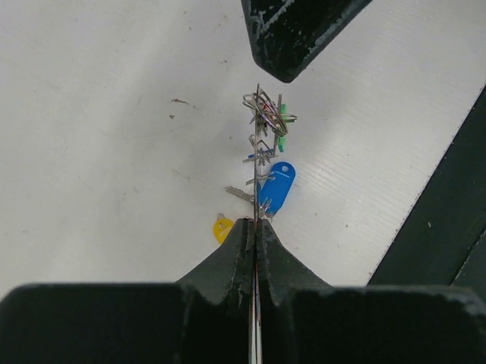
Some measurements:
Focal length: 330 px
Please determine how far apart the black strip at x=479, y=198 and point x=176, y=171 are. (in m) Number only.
0.273
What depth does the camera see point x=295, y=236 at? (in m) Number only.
0.300
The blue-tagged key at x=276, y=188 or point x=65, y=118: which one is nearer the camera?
blue-tagged key at x=276, y=188
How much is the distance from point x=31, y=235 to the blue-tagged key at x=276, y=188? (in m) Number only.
0.256
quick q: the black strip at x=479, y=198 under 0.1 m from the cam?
no
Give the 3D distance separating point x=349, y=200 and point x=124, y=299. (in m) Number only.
0.280
